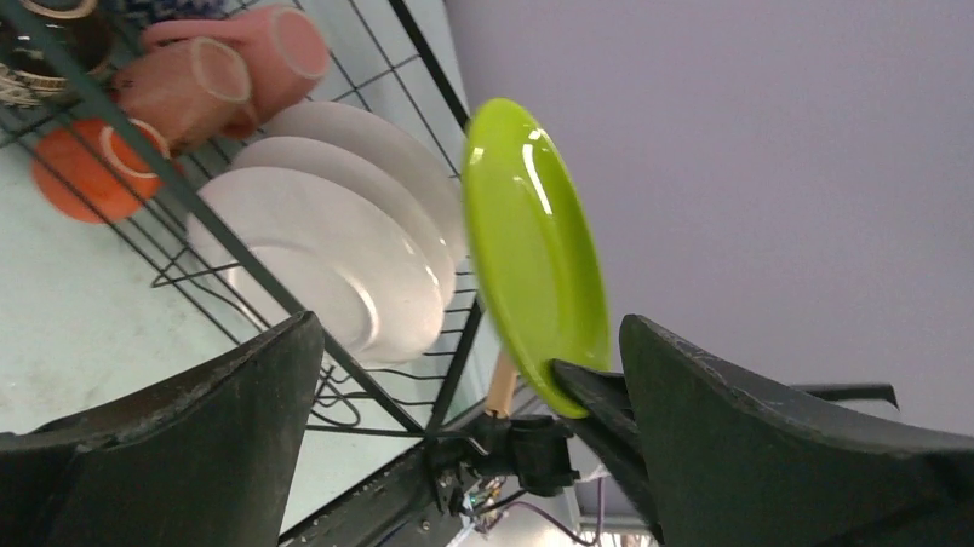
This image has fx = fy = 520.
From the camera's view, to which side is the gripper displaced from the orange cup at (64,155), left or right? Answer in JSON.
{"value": "right"}
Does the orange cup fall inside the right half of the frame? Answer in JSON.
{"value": "no"}
